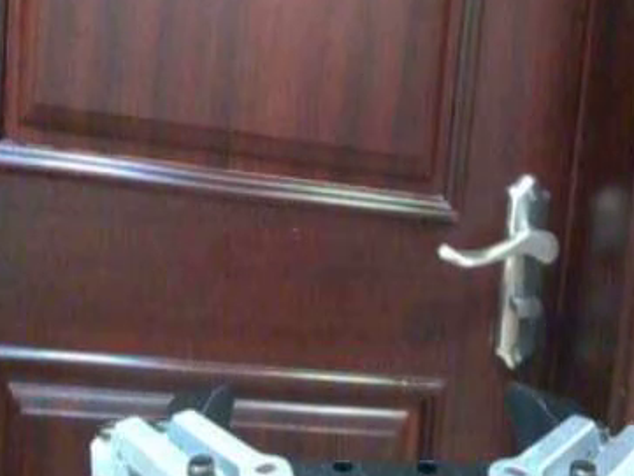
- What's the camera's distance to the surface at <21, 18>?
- 19.9 in.
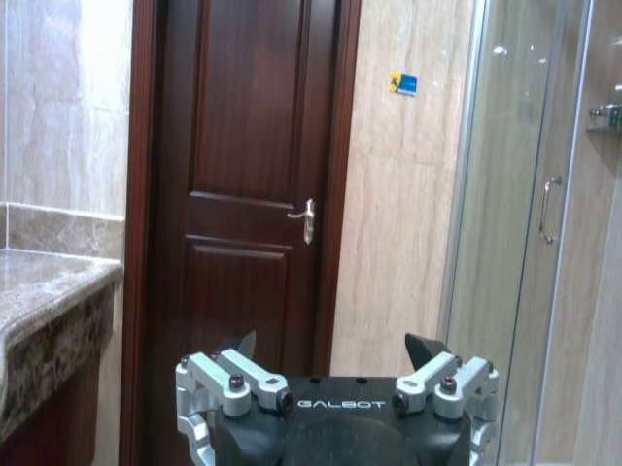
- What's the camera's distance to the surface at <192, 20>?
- 49.8 in.
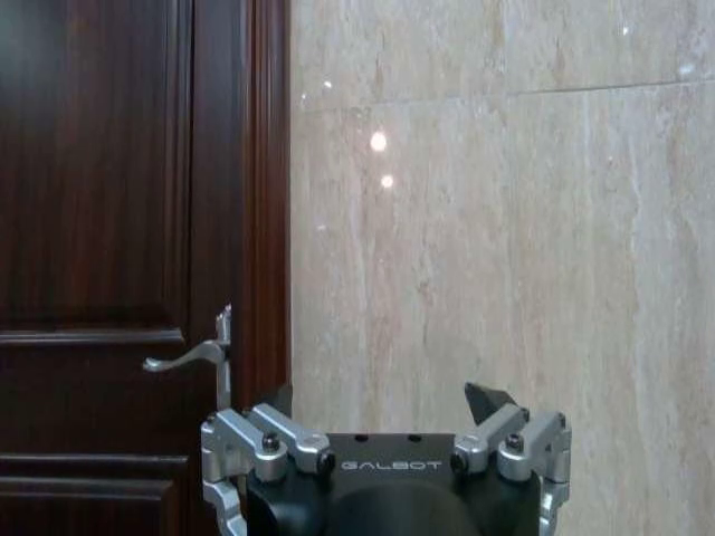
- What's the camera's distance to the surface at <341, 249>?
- 16.5 in.
